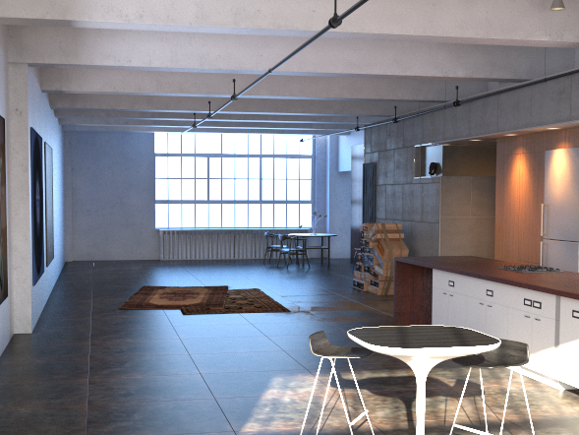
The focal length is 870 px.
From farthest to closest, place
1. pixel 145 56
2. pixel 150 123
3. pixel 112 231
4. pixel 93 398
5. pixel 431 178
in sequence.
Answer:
pixel 112 231, pixel 150 123, pixel 431 178, pixel 145 56, pixel 93 398

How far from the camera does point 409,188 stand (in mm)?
16416

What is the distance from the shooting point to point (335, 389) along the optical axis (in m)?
8.03

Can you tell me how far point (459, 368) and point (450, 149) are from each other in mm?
6806

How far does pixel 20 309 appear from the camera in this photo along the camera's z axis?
11.2 metres

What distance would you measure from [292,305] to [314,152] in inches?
464

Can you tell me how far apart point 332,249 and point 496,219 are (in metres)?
11.5

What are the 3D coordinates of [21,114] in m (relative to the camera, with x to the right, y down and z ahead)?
(-3.44, -1.31, 11.19)

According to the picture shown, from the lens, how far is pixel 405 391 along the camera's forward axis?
314 inches

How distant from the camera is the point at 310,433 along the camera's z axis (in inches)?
257

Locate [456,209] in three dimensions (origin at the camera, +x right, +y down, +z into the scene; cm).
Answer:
(287, -14, 1502)

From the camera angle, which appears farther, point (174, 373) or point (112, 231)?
point (112, 231)

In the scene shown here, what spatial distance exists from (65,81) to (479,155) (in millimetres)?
7103

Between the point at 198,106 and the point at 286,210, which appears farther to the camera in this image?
the point at 286,210

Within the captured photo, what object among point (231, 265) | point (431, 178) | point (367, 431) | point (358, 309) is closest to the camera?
point (367, 431)

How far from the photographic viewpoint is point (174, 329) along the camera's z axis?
38.3 ft

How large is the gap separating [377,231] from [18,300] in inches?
277

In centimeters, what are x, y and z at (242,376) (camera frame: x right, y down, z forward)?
(-47, 158, 860)

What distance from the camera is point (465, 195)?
49.4 ft

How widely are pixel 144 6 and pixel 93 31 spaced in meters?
2.94

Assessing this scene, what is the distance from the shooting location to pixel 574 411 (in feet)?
23.7

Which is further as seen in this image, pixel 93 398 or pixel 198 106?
pixel 198 106

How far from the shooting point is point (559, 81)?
36.5 ft
